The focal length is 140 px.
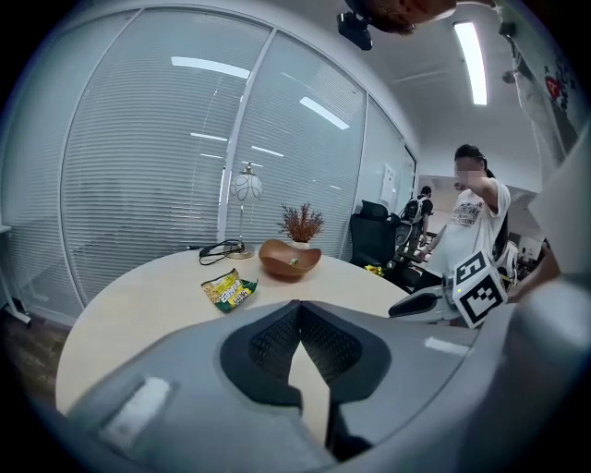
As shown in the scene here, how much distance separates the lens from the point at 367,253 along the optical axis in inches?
52.35

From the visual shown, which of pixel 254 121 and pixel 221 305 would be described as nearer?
pixel 221 305

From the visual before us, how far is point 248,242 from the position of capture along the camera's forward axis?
0.831 metres

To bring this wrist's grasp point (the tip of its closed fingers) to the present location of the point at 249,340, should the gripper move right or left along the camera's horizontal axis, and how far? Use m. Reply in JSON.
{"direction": "left", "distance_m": 0.031}

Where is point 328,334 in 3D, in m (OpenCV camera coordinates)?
(0.019, 0.061, 0.073)

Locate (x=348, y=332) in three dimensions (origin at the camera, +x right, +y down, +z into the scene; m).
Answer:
(0.027, 0.051, 0.062)

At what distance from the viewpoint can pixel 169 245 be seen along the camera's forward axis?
59.3 centimetres

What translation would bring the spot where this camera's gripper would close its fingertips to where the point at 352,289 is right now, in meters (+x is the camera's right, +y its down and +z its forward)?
(0.187, 0.142, 0.347)

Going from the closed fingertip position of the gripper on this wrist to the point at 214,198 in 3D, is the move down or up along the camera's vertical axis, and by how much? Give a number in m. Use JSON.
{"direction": "up", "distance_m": 0.250}

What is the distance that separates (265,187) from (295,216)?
0.983 ft

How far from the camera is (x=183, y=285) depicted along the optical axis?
1.055 feet

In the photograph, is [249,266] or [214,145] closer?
[249,266]

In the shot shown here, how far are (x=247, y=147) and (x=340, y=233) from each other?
3.326ft

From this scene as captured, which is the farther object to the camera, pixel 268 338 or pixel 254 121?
pixel 254 121

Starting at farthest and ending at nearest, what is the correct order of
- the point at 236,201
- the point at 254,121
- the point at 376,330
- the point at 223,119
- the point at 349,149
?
1. the point at 349,149
2. the point at 254,121
3. the point at 223,119
4. the point at 236,201
5. the point at 376,330

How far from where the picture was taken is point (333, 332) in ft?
0.226

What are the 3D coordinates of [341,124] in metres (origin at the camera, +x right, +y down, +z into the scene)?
(0.369, -0.928, 0.964)

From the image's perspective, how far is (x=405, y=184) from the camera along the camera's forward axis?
2.048m

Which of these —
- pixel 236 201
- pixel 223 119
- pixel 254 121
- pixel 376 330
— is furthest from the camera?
pixel 254 121

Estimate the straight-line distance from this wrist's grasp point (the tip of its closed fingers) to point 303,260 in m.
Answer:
0.453

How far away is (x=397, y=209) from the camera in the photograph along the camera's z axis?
6.467 ft

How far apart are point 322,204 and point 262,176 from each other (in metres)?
0.507

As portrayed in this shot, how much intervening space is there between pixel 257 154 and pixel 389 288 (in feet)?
3.070

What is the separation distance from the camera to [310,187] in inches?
38.17

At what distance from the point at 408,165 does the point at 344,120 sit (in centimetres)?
198.6

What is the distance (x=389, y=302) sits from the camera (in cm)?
38.7

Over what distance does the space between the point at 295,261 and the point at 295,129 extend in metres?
0.835
